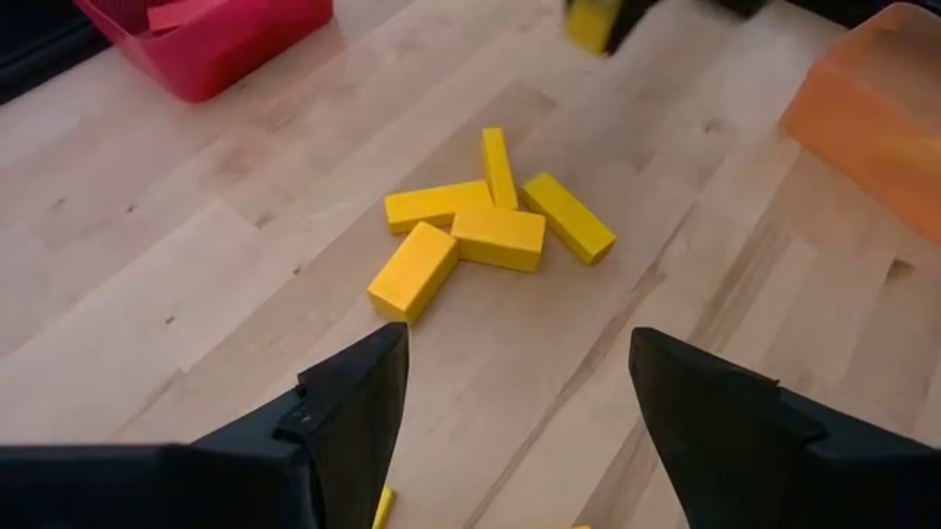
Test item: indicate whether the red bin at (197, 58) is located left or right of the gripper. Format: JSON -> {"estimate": "left"}
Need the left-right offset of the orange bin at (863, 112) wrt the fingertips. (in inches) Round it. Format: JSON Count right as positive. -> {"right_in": 11}
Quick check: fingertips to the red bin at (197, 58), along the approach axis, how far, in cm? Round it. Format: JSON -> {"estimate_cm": 31}
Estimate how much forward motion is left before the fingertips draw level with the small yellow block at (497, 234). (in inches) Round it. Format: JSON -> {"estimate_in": 8}
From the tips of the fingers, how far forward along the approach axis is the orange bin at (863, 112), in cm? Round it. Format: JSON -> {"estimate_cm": 28}
